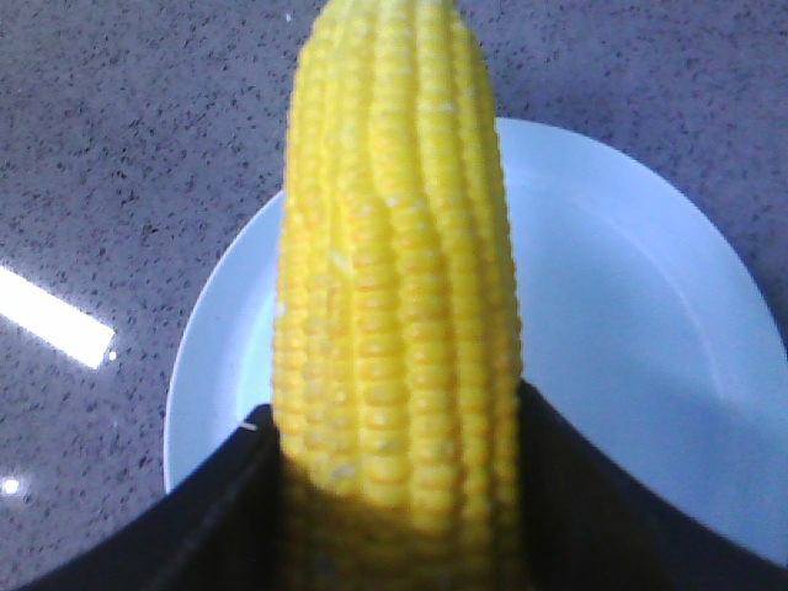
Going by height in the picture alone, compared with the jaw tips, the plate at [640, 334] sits higher.
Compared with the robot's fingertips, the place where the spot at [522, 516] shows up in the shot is lower.
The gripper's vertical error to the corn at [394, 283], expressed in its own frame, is 0.038 m up.
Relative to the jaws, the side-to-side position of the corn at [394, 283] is 0.002 m left.
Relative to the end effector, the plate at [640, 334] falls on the right.
